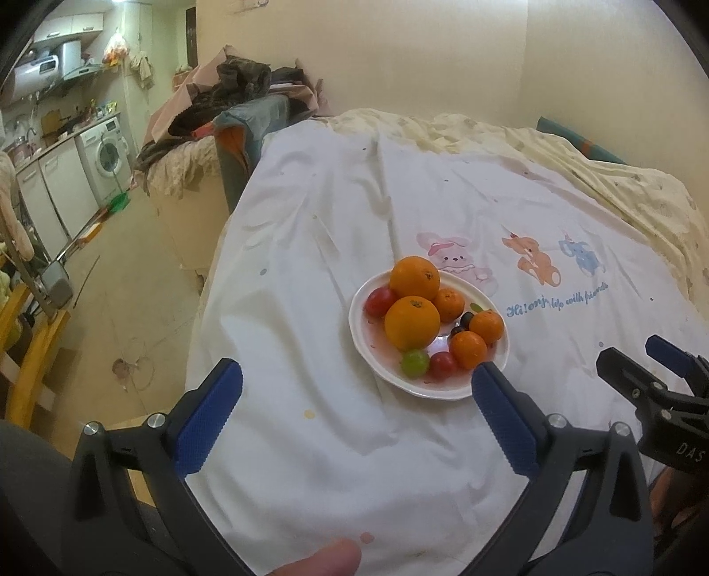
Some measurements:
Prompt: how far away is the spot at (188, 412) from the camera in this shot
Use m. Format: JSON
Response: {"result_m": 0.067}

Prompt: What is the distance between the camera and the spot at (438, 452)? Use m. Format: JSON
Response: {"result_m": 0.210}

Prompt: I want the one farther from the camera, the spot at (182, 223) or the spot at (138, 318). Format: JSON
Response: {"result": "spot at (138, 318)"}

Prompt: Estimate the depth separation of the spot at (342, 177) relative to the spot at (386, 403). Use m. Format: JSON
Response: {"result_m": 0.329}

